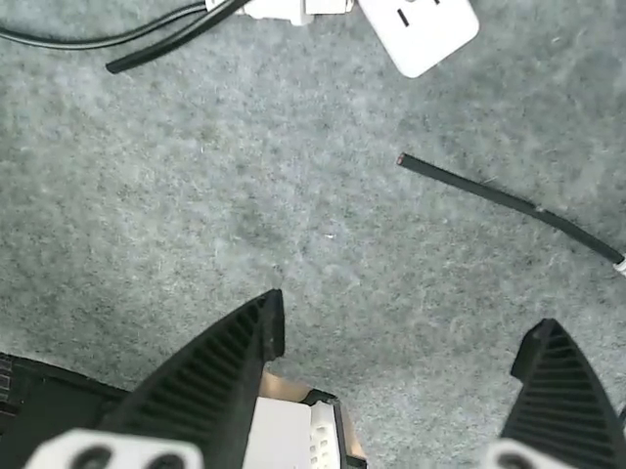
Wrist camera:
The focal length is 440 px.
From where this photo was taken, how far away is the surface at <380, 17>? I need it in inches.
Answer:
Approx. 6.1 in.
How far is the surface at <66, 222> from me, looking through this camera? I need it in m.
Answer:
Approx. 0.217 m.
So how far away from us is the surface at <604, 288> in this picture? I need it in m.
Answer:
Approx. 0.228 m.
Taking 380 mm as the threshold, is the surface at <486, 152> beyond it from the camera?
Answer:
No.
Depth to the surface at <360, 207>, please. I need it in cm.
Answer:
Approx. 21.0 cm.
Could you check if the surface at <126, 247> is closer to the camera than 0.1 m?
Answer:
No.
